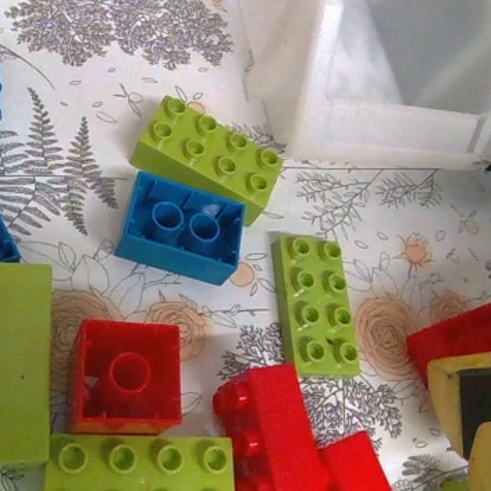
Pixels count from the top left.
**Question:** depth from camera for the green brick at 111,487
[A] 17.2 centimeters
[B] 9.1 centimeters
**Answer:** [A] 17.2 centimeters

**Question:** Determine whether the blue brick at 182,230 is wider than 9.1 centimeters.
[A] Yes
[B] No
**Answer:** [B] No

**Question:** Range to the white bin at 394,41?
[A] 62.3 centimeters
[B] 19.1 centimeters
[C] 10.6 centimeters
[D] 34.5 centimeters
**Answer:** [D] 34.5 centimeters

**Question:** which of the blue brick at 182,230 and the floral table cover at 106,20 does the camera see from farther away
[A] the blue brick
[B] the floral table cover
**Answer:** [B] the floral table cover

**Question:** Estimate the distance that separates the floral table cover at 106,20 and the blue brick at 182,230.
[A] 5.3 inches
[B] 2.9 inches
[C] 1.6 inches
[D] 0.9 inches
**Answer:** [A] 5.3 inches

